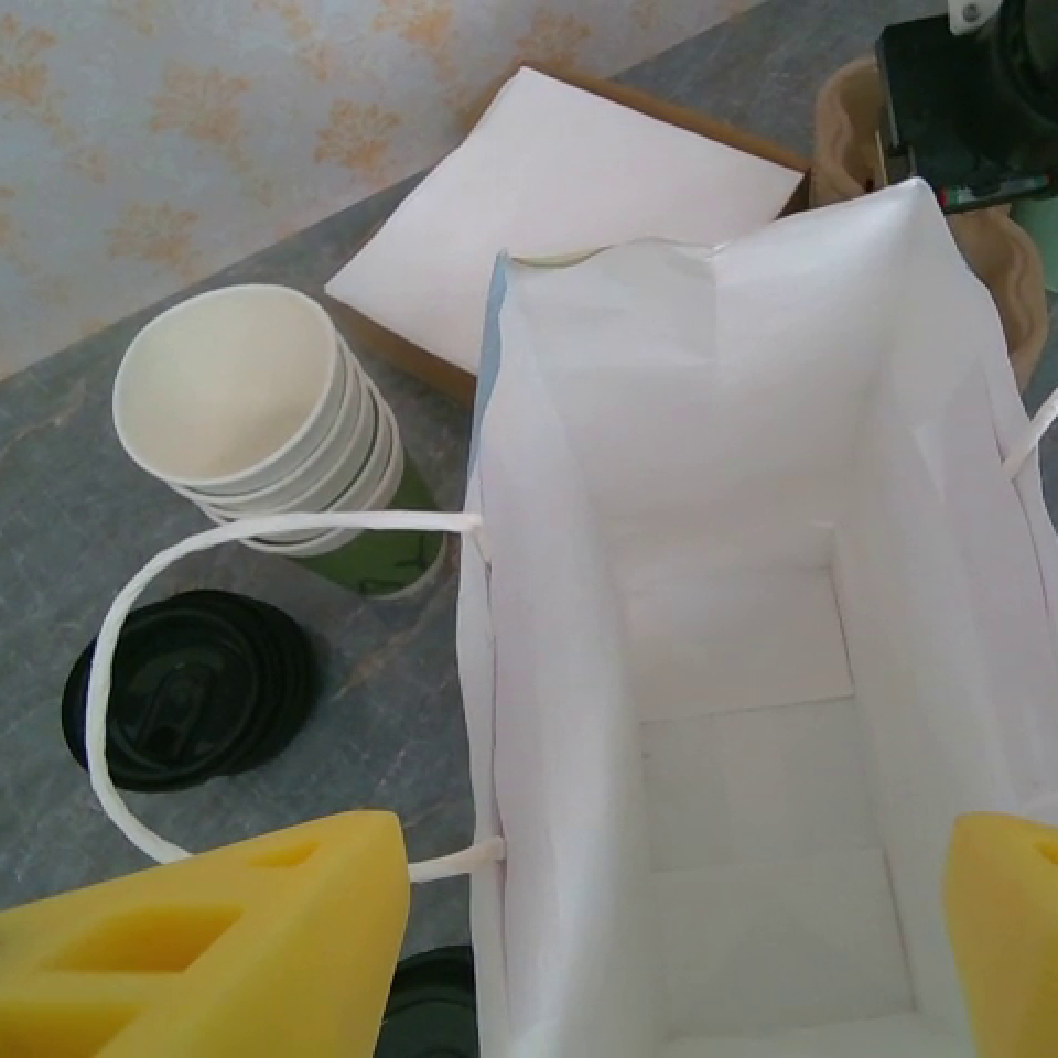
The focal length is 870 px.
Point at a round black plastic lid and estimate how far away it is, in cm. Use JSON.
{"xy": [190, 688], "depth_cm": 41.0}
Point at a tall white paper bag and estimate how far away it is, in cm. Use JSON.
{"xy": [552, 728], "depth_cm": 23.0}
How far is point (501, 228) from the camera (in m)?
0.502
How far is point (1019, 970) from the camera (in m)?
0.076
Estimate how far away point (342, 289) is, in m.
0.489
